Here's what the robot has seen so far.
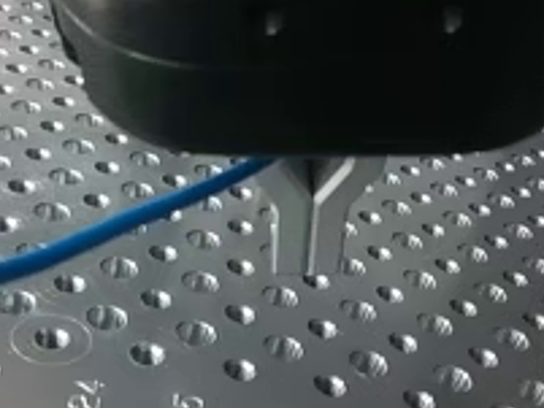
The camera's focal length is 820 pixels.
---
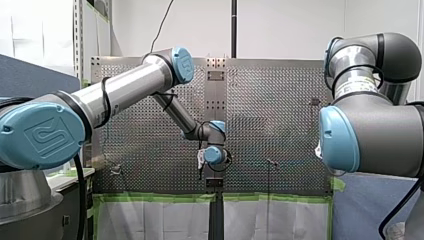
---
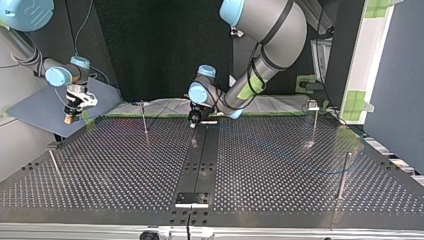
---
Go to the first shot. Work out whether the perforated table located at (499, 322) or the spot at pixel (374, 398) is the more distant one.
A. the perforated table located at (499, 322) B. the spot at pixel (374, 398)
A
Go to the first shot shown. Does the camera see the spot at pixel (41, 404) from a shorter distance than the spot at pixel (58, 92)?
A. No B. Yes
B
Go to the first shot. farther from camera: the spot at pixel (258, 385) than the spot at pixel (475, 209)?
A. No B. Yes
A
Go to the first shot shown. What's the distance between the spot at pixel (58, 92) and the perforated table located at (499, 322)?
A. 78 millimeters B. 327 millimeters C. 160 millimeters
C
